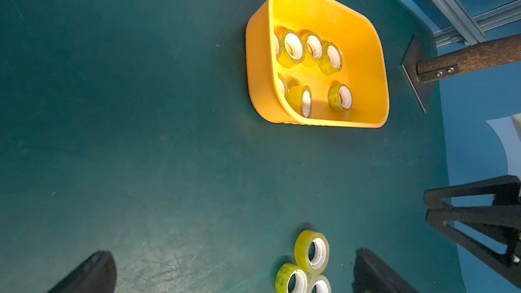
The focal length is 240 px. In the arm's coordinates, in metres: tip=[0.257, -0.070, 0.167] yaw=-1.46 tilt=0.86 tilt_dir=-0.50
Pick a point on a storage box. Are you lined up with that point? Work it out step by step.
Storage box: pixel (257, 68)
Going straight down, the gripper lands at: (141, 201)
Error right in the image ~ 0.109 m
Error up in the image ~ 0.131 m
Image right, in the arm's axes = (cos(yaw), sin(yaw)) = (cos(-1.46), sin(-1.46)) = (0.111, -0.994)
Image up, in the arm's axes = (-sin(yaw), cos(yaw)) = (0.994, 0.111)
Move = error right * image right + error up * image up = 0.109 * (0.111, -0.994) + 0.131 * (0.994, 0.111) = (0.142, -0.094) m
New position = tip + move = (0.257, -0.070) + (0.142, -0.094) = (0.399, -0.164) m
Length of the move = sqrt(0.142**2 + (-0.094)**2) = 0.170 m
Lined up (within 0.02 m)? 0.170 >= 0.02, so no
